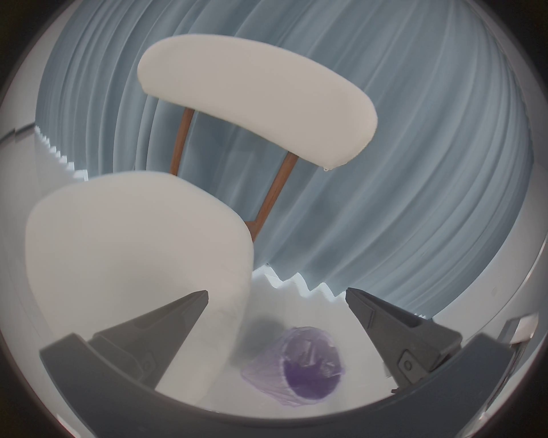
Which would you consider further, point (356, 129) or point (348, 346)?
point (348, 346)

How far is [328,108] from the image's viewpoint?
0.606 feet

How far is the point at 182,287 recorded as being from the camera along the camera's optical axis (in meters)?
0.16

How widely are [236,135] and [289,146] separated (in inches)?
11.75

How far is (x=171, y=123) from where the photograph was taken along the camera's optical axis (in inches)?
15.25

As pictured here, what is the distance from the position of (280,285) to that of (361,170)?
0.72 meters

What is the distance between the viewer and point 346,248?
711 millimetres

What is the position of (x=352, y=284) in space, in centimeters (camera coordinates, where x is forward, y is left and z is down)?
(81.9, -49.3, 40.8)

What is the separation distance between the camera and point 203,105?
26.2 centimetres

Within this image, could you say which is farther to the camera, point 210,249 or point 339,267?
point 339,267

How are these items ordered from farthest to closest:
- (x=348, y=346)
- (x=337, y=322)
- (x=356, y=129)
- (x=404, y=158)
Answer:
(x=337, y=322)
(x=348, y=346)
(x=404, y=158)
(x=356, y=129)

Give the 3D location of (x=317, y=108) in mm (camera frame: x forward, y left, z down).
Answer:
(193, -69, -176)

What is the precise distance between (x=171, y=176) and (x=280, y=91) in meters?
0.31

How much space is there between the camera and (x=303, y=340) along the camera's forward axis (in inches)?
14.99

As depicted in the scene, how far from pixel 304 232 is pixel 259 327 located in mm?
480

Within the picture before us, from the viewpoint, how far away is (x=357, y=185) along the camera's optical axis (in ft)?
1.64

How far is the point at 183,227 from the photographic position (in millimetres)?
230

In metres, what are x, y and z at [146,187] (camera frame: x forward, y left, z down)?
(0.246, 0.267, -0.067)

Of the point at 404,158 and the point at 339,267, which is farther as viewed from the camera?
the point at 339,267

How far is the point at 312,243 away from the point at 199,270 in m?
0.57

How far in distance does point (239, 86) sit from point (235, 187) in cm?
35.8

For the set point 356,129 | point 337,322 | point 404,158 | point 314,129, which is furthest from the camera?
point 337,322

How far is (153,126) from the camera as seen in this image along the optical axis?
37.0 cm
